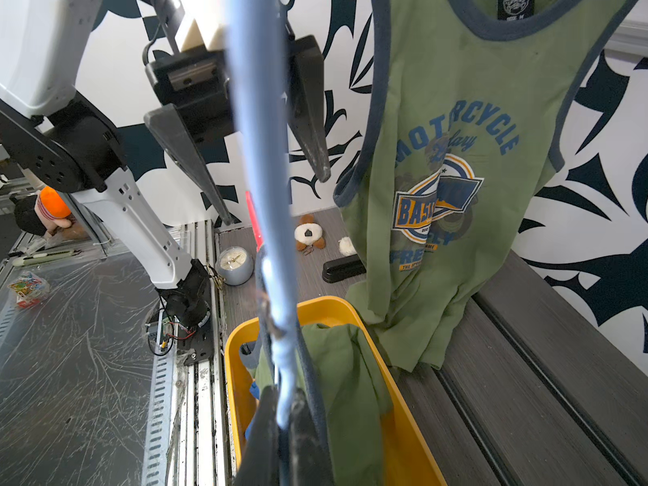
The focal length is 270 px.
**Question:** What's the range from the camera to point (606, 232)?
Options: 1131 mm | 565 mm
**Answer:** 565 mm

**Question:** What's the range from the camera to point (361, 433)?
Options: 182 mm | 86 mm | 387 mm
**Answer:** 387 mm

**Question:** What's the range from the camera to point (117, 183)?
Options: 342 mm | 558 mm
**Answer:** 342 mm

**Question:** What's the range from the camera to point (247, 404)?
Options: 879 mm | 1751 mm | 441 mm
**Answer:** 441 mm

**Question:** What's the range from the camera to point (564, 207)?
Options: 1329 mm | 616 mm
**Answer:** 616 mm

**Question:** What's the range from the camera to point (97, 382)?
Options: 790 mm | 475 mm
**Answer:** 475 mm

